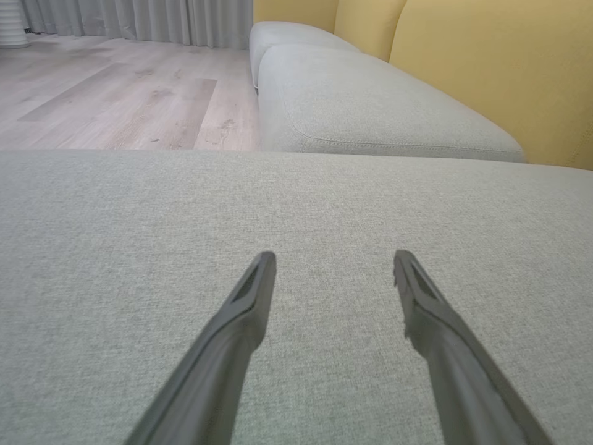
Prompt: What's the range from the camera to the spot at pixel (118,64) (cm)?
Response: ~224.5 centimeters.

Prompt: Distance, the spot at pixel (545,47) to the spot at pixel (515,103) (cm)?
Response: ~12.9 centimeters.

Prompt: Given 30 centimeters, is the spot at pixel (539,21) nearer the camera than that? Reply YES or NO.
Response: NO.

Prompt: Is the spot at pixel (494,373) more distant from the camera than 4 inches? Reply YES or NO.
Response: NO.

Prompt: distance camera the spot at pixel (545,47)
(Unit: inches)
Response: ~24.3 inches.

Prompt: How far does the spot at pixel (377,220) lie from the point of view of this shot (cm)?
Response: ~24.9 centimeters.

